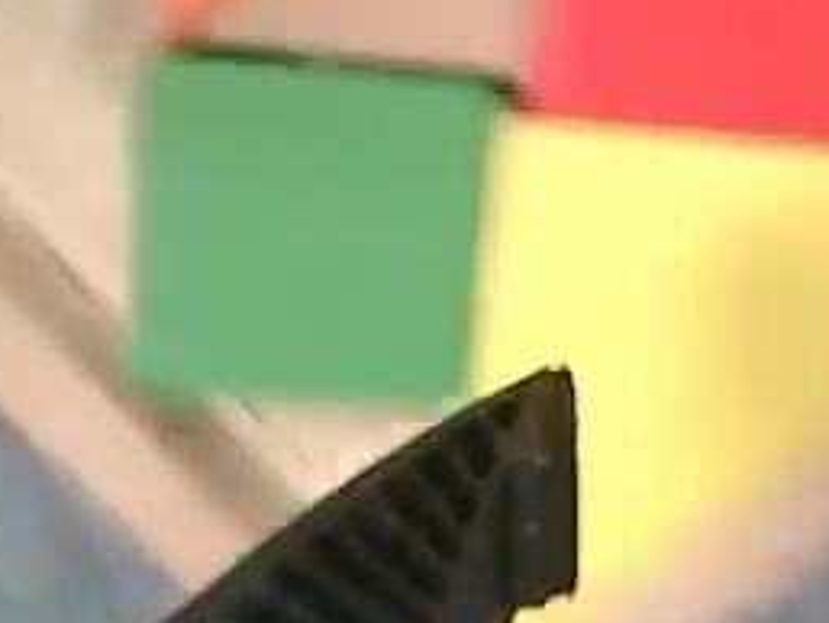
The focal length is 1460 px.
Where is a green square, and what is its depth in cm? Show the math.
Position in the image: (308, 198)
Edges: (138, 217), (476, 243)
Size in the image = √((476 − 138)² + (243 − 217)²) = 339 px
True size ≈ 3.5 cm
Distance = focal length × true size / size in the image = 1460 × 3.5 / 339 = 15.1 cm
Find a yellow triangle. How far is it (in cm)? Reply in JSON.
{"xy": [737, 295], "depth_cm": 15.5}
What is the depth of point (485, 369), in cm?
15.8
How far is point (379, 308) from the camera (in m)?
0.155
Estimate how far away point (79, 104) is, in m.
0.154
